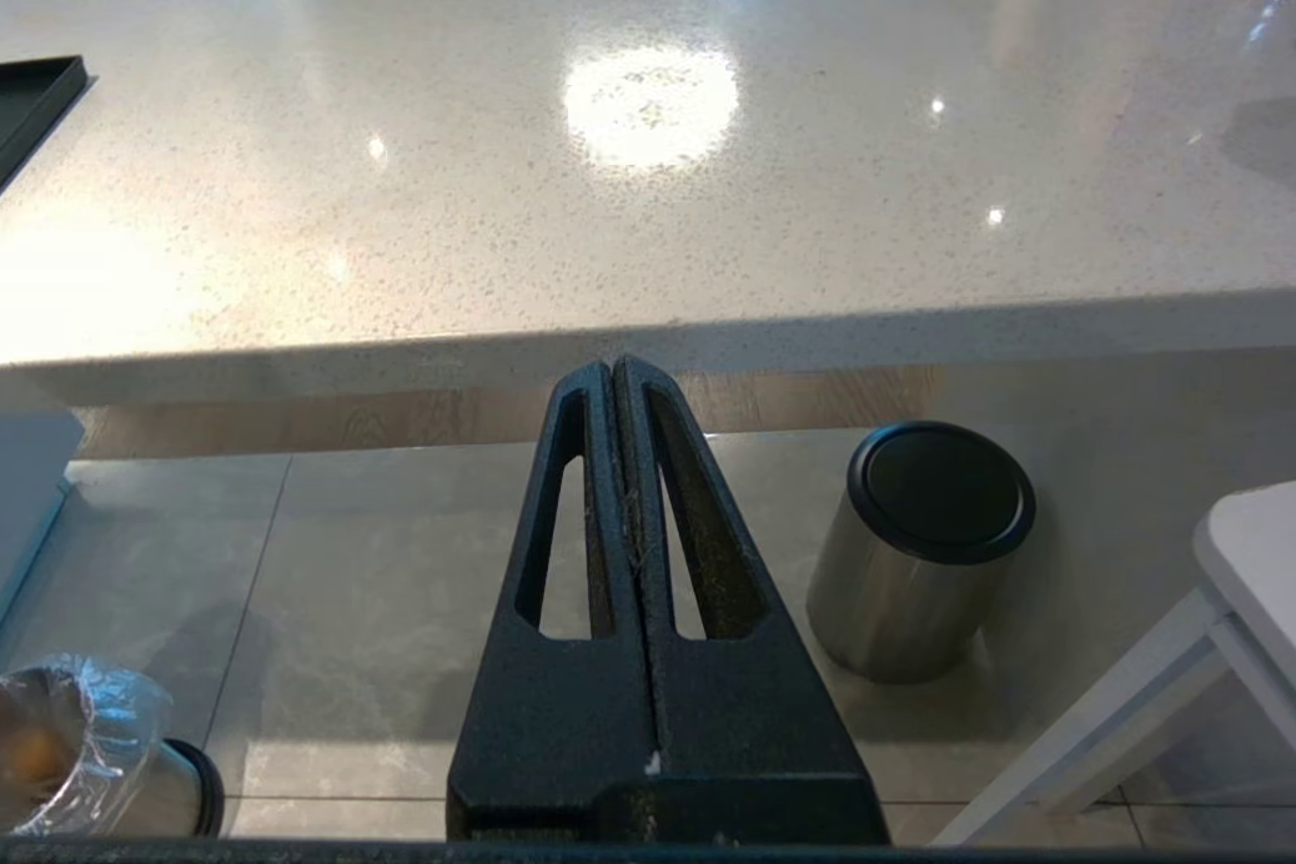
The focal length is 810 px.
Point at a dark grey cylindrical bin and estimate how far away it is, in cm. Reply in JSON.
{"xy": [937, 506], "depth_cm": 89.5}
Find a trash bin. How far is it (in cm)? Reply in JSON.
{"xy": [49, 759], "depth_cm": 93.8}
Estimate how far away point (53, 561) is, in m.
1.327
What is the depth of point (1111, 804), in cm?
93.7
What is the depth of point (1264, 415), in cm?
63.6
